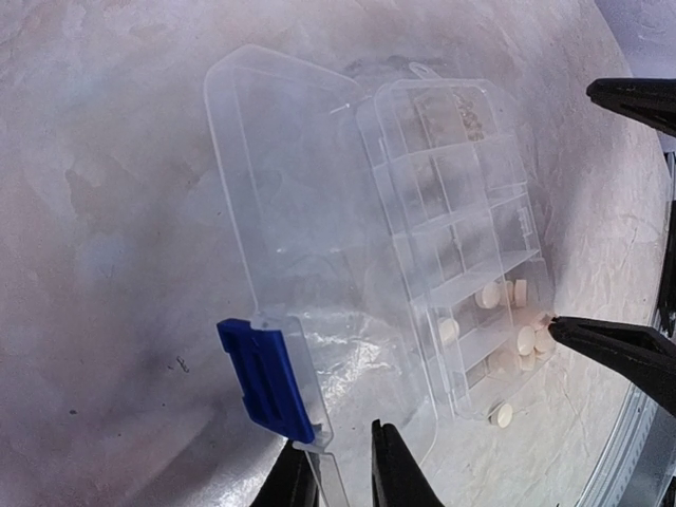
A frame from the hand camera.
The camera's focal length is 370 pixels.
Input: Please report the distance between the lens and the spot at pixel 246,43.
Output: around 11.1 centimeters
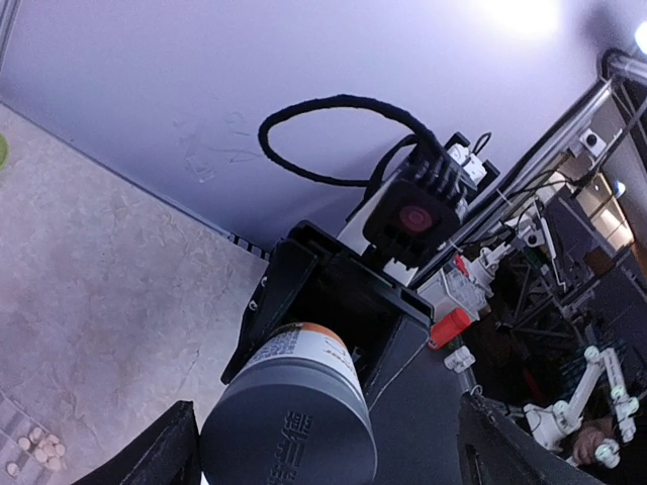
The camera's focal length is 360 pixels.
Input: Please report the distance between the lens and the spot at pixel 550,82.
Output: around 53.4 centimeters
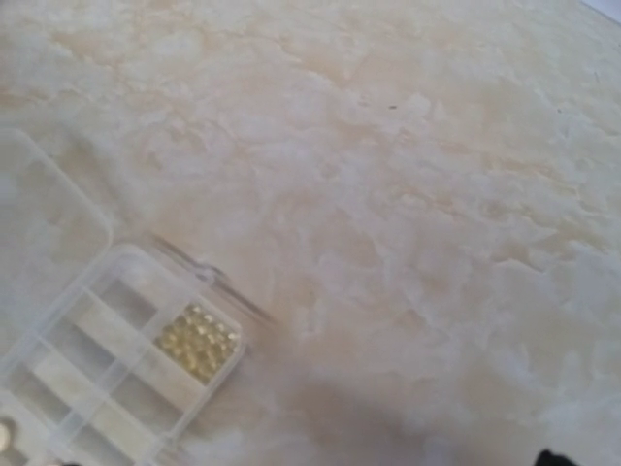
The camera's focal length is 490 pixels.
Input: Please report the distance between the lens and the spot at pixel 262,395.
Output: around 18.6 centimeters
